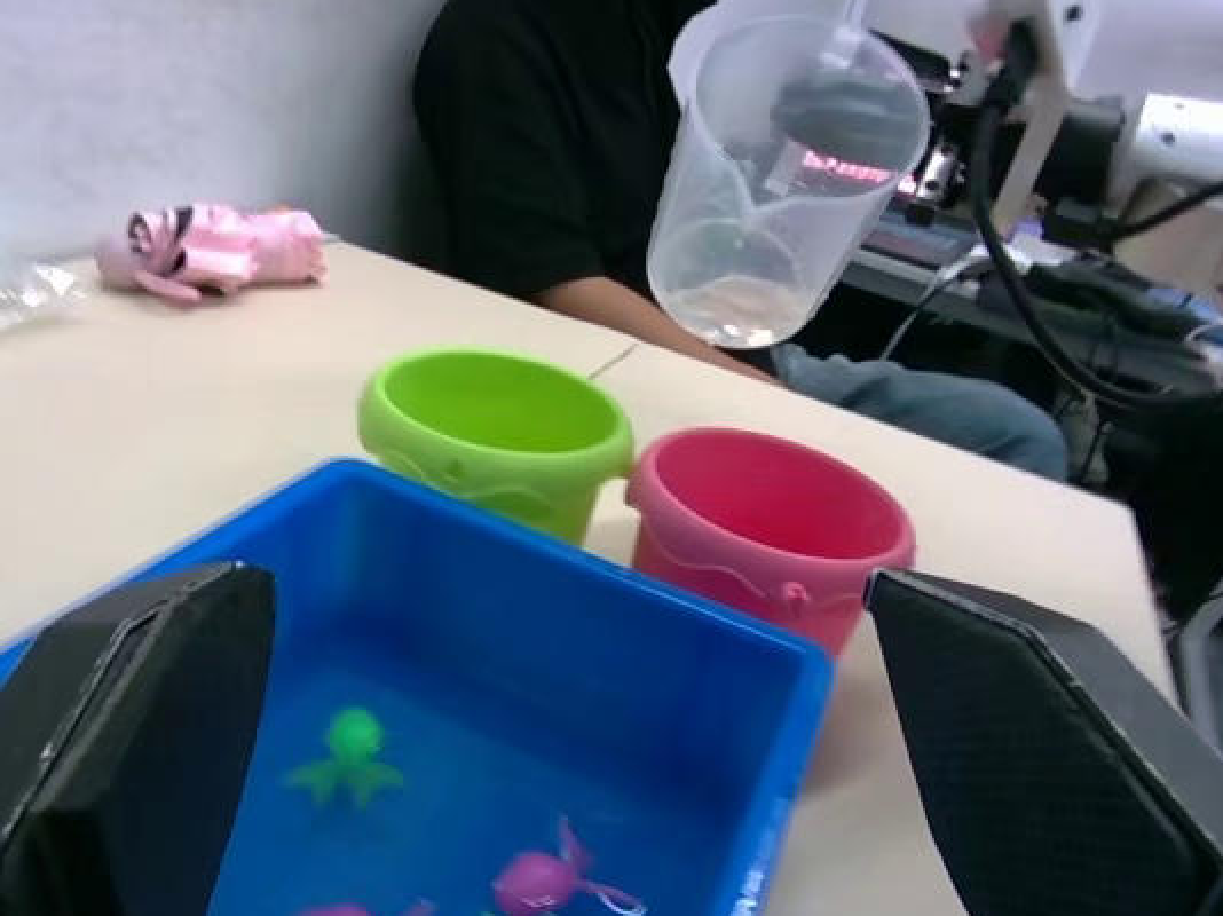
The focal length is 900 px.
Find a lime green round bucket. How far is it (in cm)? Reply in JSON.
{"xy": [511, 431], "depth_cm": 44.3}
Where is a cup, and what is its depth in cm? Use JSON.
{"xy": [786, 500], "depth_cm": 40.6}
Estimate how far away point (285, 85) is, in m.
0.836
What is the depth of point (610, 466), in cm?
36.6
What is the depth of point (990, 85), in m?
0.355
